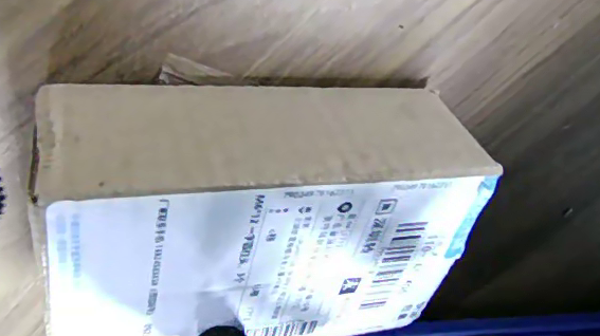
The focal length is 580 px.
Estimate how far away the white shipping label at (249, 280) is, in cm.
16.5
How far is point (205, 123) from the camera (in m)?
0.148
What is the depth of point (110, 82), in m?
0.160
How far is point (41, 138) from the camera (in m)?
0.133
